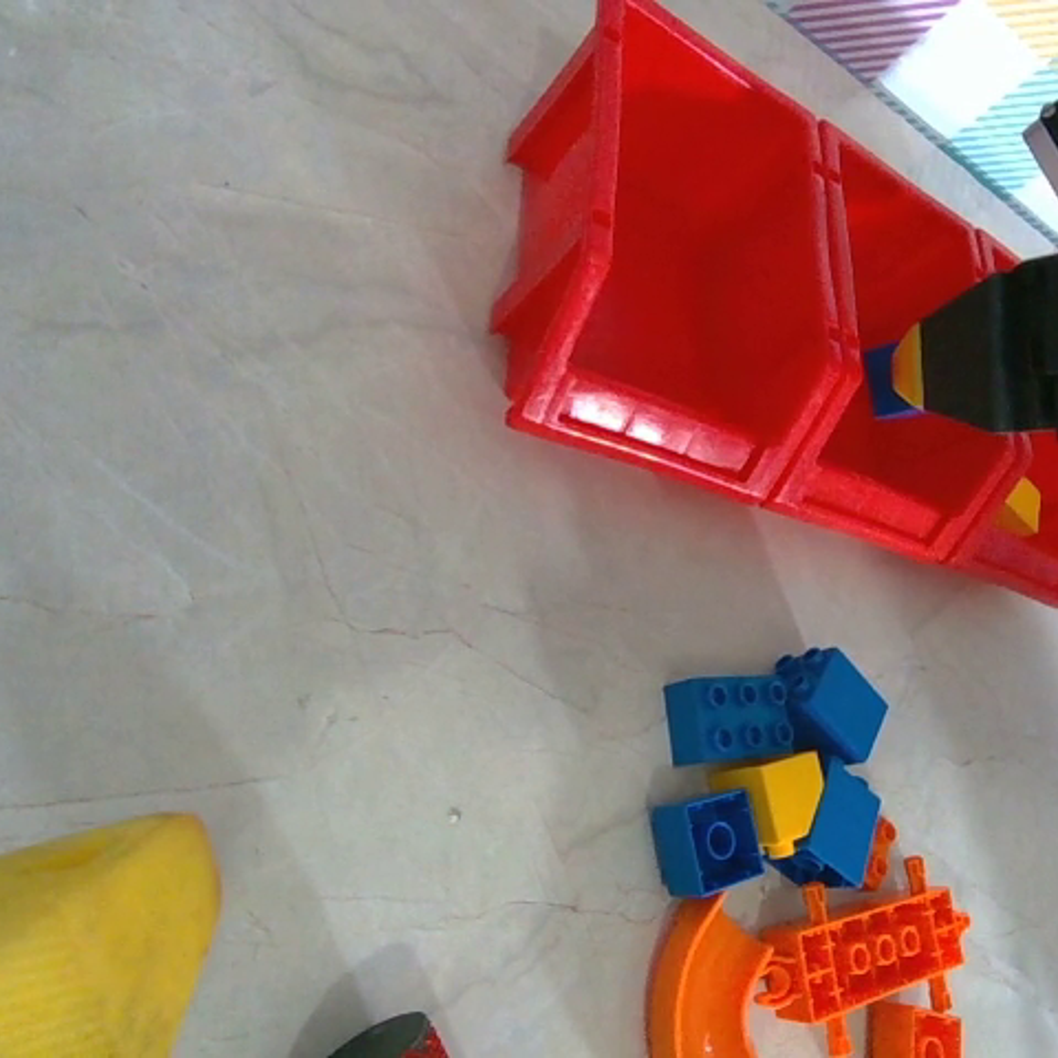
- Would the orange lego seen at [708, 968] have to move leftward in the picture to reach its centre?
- Yes
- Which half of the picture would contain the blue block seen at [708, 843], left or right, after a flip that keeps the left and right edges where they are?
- Right
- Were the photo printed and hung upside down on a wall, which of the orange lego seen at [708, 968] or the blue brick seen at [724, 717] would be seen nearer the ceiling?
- The orange lego
